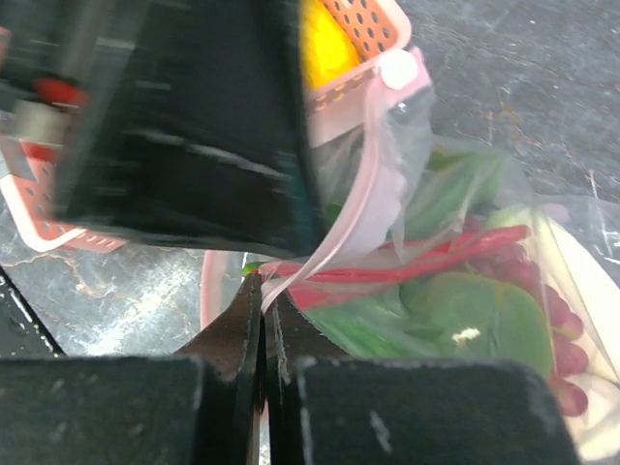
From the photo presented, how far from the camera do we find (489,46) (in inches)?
14.77

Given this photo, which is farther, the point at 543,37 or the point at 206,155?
the point at 543,37

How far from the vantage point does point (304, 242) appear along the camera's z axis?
13.3cm

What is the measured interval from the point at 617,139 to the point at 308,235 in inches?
13.40

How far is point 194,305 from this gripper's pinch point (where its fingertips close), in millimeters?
203

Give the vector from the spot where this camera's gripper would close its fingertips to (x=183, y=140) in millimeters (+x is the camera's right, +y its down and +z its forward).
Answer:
(-12, -38, -57)

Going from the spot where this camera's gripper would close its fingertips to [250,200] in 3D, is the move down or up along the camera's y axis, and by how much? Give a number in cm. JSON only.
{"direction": "up", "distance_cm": 2.6}

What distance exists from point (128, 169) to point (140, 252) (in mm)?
280

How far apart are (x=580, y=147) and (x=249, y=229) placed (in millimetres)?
341

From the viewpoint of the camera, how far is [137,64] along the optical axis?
73 millimetres

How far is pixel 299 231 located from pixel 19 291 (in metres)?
0.323

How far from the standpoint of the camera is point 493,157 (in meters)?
0.352

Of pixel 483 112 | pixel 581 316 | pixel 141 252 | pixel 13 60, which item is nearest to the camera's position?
pixel 13 60

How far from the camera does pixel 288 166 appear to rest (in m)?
0.115

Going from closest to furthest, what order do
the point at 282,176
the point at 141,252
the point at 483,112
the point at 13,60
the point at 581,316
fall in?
the point at 13,60 < the point at 282,176 < the point at 581,316 < the point at 141,252 < the point at 483,112

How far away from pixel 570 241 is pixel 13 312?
448 mm

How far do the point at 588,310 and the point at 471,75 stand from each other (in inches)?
8.10

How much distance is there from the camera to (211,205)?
0.105 metres

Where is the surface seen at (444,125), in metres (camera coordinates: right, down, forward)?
(0.111, -0.089, 0.361)

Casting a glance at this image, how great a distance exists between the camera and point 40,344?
325 millimetres

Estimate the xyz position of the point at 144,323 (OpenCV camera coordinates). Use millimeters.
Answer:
(-135, 74, 329)

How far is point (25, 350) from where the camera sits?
0.323 m

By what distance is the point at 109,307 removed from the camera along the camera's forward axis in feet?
1.087

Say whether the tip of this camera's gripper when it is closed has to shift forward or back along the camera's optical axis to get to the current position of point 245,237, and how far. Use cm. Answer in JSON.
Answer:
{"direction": "back", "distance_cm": 3.2}

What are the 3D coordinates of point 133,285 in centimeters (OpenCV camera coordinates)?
(-14.7, 4.4, 33.5)

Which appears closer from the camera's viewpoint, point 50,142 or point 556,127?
point 50,142

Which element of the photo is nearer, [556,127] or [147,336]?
[147,336]
